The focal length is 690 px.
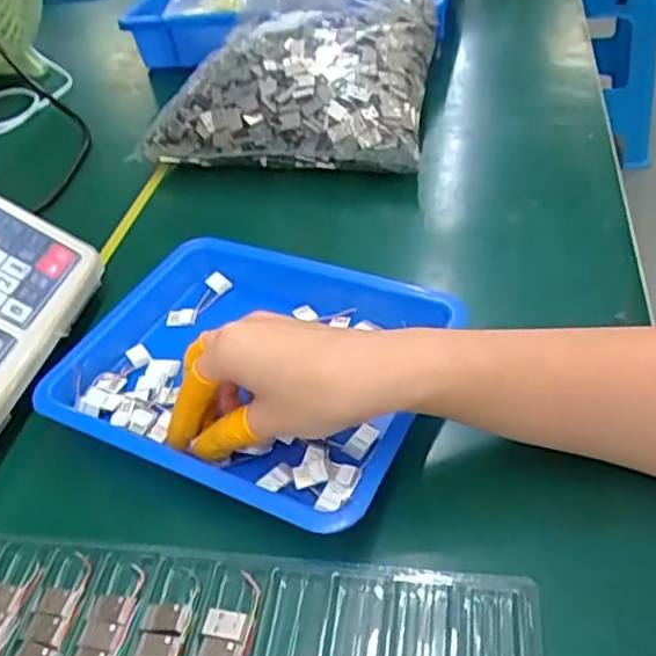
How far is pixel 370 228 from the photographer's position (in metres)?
0.572

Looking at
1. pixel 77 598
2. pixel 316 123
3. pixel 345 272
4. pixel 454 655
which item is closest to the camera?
pixel 454 655

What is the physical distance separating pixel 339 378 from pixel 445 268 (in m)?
0.238

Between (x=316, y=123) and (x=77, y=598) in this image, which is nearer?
(x=77, y=598)

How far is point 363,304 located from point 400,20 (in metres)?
0.304

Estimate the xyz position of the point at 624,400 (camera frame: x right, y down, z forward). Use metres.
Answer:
(0.137, 0.033, 0.319)

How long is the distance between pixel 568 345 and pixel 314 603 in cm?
16.9

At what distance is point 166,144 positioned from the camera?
57.4 cm

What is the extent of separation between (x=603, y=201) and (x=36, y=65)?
2.086 ft

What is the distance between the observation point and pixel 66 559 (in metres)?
0.341

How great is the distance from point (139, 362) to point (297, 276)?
11.5 centimetres

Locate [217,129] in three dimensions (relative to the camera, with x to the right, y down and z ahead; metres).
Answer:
(-0.092, -0.164, 0.562)

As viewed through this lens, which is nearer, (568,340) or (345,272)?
(568,340)

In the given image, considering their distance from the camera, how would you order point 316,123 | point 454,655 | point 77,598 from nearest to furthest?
point 454,655, point 77,598, point 316,123

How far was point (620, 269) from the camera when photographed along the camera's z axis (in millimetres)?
471

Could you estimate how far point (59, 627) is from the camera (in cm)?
31.6

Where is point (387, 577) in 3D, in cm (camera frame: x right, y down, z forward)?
(2.7, 11.3, 31.4)

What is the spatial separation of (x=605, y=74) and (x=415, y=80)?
5.040 feet

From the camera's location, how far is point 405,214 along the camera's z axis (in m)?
0.553

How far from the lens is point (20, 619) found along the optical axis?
32.1 cm

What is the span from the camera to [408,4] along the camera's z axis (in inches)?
24.30

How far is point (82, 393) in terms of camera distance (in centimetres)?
41.6

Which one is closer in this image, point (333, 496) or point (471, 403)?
point (471, 403)
